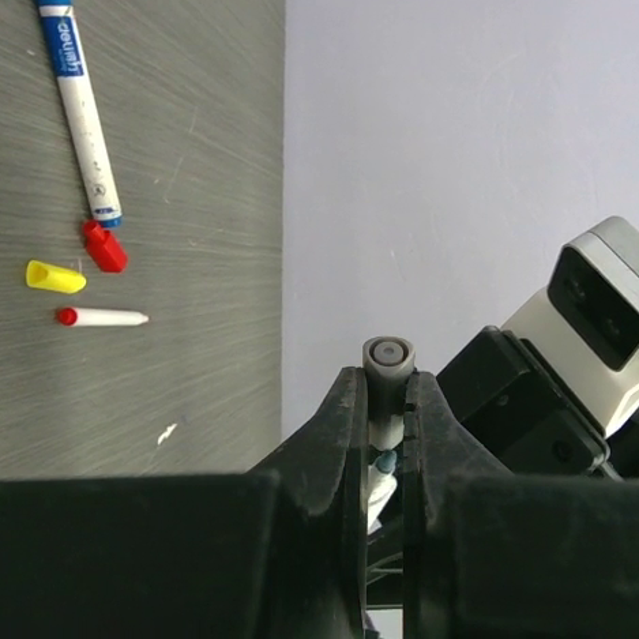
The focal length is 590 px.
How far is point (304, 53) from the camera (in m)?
0.702
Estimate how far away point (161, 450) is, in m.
0.418
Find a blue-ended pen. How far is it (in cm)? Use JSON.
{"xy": [93, 147], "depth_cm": 31.1}
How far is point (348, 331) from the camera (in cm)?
71.3
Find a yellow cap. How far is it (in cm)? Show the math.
Pixel: (53, 278)
Edge pixels: (27, 272), (83, 287)
Size in pixels = sqrt((83 - 27)^2 + (287 - 272)^2) = 58 px
Actual size: about 2.9 cm
Depth = focal length * actual size / size in pixels = 590 * 2.9 / 58 = 29.5 cm
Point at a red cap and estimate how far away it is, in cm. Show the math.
Pixel: (105, 250)
Edge pixels: (85, 222), (120, 271)
Size in pixels = sqrt((120 - 85)^2 + (271 - 222)^2) = 60 px
Actual size: about 3.2 cm
Depth = focal length * actual size / size in pixels = 590 * 3.2 / 60 = 31.5 cm
